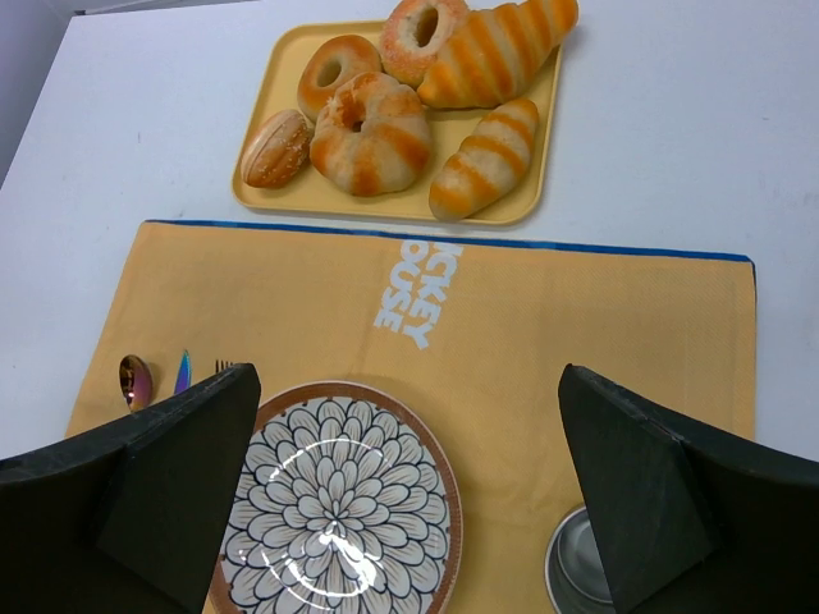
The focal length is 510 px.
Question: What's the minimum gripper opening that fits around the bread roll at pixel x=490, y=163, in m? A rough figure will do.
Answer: Something like 0.06 metres.

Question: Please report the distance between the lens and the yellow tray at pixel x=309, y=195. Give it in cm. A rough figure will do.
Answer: Looks like 49 centimetres.

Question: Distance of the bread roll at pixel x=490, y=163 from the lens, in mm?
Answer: The camera is 405 millimetres from the bread roll at pixel x=490, y=163.

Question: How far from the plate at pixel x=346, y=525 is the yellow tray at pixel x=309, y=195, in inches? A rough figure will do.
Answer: 12 inches or so.

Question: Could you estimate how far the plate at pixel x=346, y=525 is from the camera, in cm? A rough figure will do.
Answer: Close to 38 centimetres.

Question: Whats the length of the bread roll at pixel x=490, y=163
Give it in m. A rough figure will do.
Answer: Estimated 0.13 metres.

